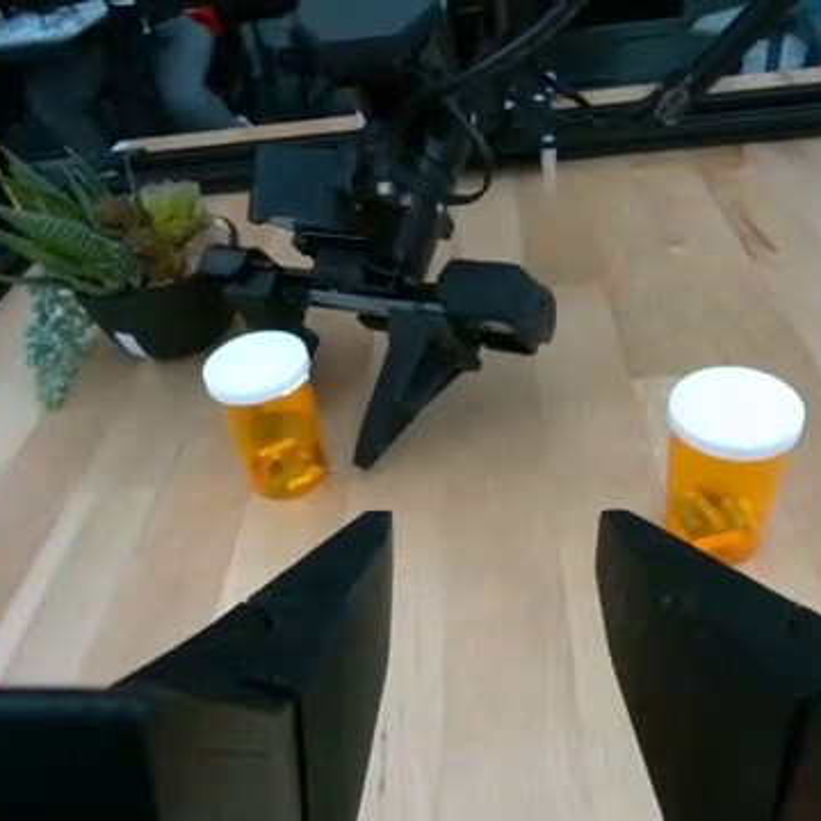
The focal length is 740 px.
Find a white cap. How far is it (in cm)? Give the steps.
Pixel: (737, 411)
Edges: (669, 413), (803, 413)
Apparent size = 803 - 669 = 134 px
True size ≈ 4.4 cm
Distance from the camera = focal length × true size / apparent size = 740 × 4.4 / 134 = 24.3 cm
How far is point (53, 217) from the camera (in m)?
0.373
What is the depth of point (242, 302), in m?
0.379
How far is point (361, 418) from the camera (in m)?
0.382
